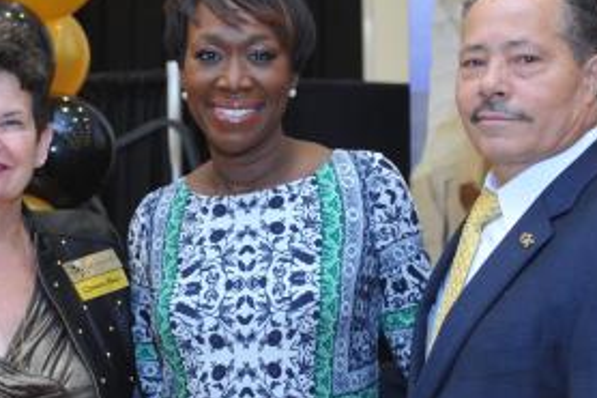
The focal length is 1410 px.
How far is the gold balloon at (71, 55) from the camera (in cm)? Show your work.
Edge pixels: (68, 15), (74, 95)
Physical size: about 21.8 cm
Size in pixels = sqrt((74 - 68)^2 + (95 - 15)^2) = 80 px
Depth = focal length * physical size / size in pixels = 1410 * 21.8 / 80 = 384.2 cm
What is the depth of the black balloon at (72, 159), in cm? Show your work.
Edge pixels: (88, 103), (57, 208)
Physical size: about 28.3 cm
Size in pixels = sqrt((88 - 57)^2 + (208 - 103)^2) = 109 px
Depth = focal length * physical size / size in pixels = 1410 * 28.3 / 109 = 366.1 cm
